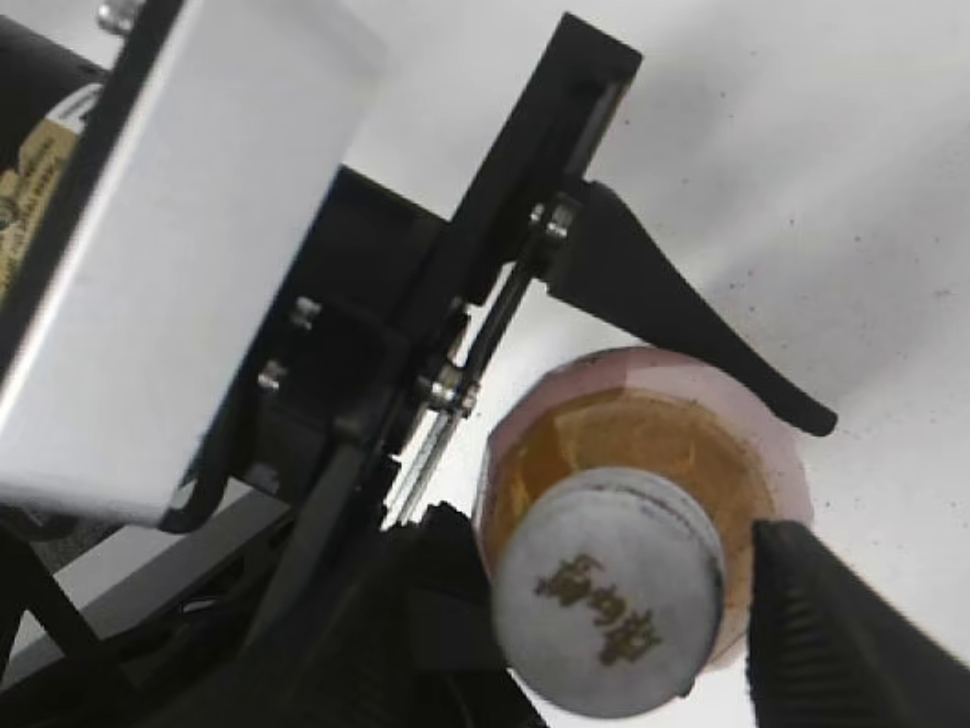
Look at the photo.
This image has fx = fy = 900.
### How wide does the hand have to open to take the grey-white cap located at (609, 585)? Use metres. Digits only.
0.029

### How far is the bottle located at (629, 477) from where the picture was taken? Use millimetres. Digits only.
121

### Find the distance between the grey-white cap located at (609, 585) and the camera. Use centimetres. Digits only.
11.2

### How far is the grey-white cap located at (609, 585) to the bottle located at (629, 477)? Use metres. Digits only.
0.016

